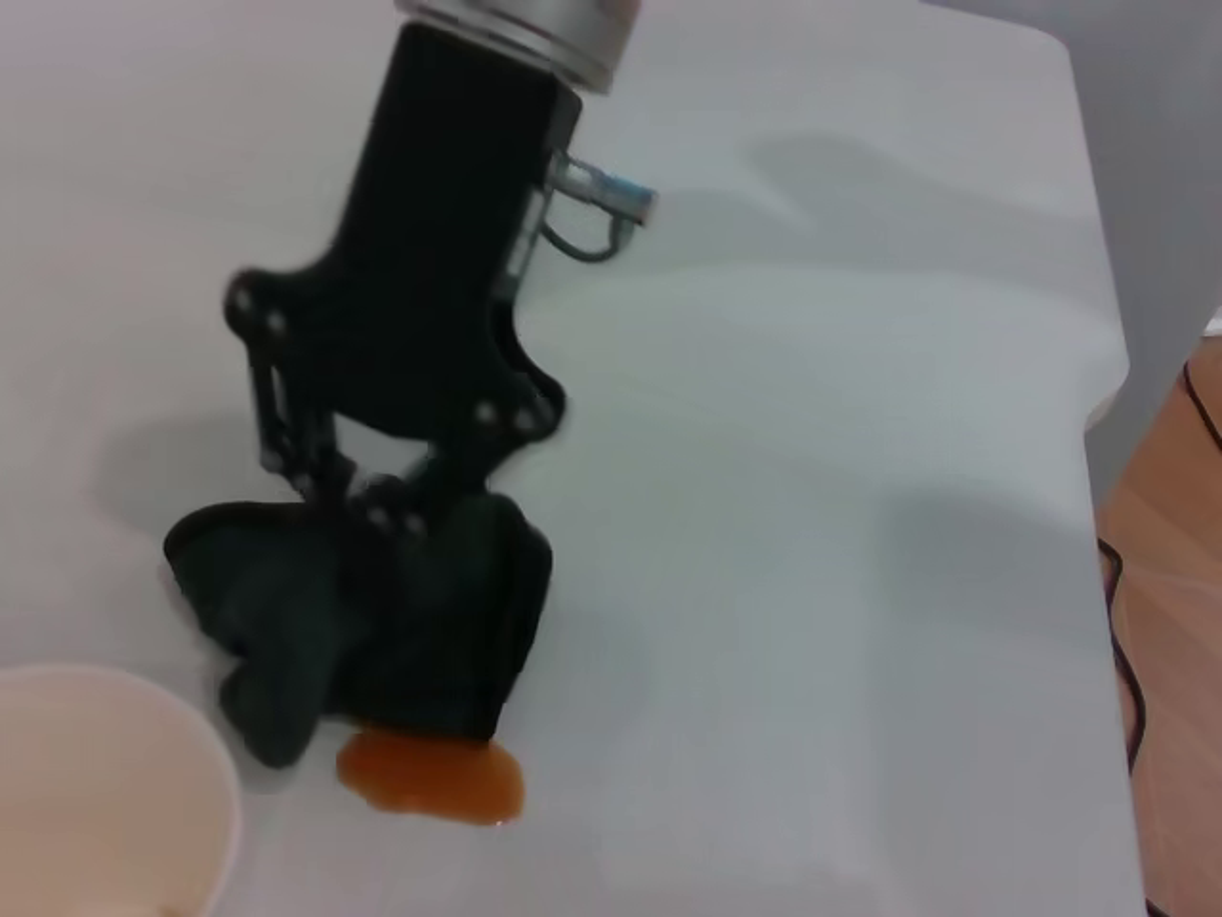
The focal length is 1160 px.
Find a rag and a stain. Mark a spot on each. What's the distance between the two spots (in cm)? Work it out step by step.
Rag: pixel (365, 616), depth ≈ 30.4 cm
Stain: pixel (430, 776), depth ≈ 31.1 cm
Gap across the image ≈ 4.6 cm
Depth gap = 31.1 − 30.4 = 0.7 cm
Straight-line distance = √(gap across the image² + depth gap²) = √(4.6² + 0.7²) = 4.7 cm
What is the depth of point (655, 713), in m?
0.336
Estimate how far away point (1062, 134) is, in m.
0.675
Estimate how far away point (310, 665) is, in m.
0.293
